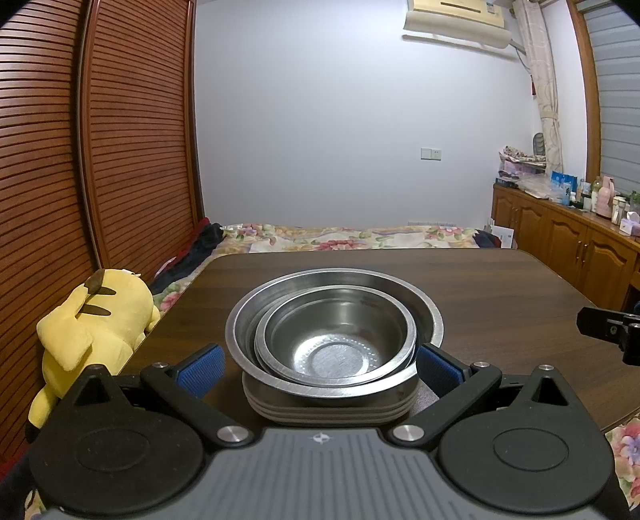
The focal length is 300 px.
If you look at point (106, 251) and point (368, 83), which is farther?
point (368, 83)

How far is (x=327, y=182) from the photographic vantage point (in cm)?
219.6

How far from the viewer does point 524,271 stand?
1.539 feet

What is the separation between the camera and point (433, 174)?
2.125 m

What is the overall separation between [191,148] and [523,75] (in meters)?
2.630

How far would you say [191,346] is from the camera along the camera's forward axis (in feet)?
1.044

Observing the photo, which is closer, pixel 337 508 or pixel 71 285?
pixel 337 508

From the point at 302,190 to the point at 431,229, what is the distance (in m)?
1.092

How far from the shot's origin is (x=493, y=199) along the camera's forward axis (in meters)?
2.139

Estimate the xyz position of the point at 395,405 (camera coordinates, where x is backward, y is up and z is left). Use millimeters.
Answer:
(-181, -85, -48)

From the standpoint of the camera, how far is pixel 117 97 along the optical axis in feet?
2.144

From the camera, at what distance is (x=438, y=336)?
0.663 ft

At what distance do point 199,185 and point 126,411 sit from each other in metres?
1.462

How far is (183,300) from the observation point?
0.422m

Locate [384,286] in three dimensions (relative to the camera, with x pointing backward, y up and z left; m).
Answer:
(-0.287, -0.009, -0.060)

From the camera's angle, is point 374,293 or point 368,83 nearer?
point 374,293

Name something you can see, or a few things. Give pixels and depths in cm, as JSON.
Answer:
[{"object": "floral cover", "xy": [360, 234], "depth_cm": 154.8}, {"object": "dark wooden table", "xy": [500, 288], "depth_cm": 41.5}, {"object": "yellow plush toy", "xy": [92, 320], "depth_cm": 53.4}]

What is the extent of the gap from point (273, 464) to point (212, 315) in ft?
1.172
